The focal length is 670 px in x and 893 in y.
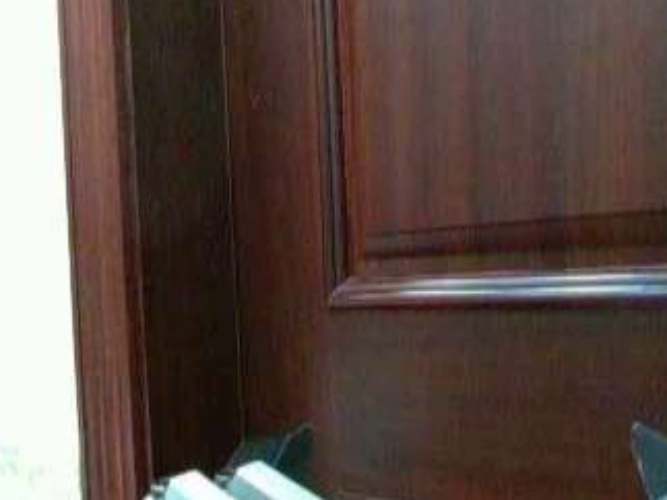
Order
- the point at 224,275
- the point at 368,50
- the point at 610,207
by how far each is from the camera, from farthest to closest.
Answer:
the point at 224,275
the point at 368,50
the point at 610,207

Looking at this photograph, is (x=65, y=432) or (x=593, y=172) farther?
(x=65, y=432)

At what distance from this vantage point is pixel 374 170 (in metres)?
0.522

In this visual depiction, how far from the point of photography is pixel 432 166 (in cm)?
48.7

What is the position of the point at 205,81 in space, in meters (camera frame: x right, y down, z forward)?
(-0.107, -0.110, 0.606)

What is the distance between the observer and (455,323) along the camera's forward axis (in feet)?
1.560

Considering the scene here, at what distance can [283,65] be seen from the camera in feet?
1.899

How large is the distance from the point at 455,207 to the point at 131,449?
0.289m

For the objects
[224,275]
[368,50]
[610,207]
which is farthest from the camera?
[224,275]

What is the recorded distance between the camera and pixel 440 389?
48.4cm

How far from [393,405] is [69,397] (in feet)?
0.953

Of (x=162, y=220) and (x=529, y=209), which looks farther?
(x=162, y=220)

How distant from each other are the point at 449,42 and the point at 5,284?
47.8 cm

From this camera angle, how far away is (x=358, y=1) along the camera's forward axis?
53.0 cm

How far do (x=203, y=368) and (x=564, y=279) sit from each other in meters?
0.314

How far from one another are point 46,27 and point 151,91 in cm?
17.3

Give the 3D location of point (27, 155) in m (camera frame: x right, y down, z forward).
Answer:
(-0.288, -0.069, 0.703)

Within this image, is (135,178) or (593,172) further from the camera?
(135,178)

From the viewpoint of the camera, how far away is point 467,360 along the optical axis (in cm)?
46.9

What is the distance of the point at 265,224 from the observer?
0.594 m

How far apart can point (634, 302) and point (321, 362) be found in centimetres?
25.7

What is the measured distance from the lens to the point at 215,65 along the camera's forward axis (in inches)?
24.14

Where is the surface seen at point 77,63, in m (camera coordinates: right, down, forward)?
(-0.198, -0.111, 0.569)
